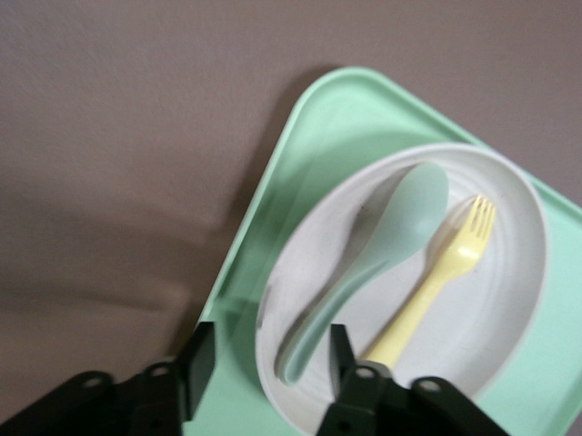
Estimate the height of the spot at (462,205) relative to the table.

Roughly 1.5cm

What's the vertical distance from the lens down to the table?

Roughly 17.8cm

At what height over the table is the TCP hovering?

Roughly 4.4cm

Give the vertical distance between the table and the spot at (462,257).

Roughly 2.2cm

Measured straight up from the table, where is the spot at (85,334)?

Roughly 0.0cm

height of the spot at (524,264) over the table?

Roughly 2.3cm

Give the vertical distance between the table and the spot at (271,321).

Roughly 2.0cm

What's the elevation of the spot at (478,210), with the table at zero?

Roughly 1.8cm

